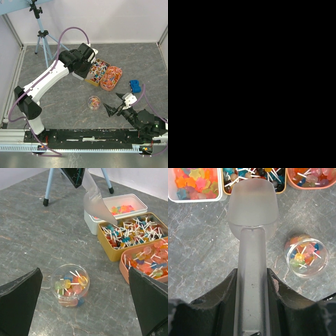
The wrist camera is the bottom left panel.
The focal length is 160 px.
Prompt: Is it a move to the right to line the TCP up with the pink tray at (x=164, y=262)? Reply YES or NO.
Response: YES

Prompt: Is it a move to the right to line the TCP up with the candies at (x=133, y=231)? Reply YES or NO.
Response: YES

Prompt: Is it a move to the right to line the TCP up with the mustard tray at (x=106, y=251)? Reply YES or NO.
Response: YES

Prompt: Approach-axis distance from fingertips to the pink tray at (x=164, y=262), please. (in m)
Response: 0.158 meters along the approach axis.

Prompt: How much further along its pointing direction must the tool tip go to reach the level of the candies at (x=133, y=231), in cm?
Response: Roughly 26.9 centimeters ahead of the tips.

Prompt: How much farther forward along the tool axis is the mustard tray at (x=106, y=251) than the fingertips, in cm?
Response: Around 20.0 centimeters to go.

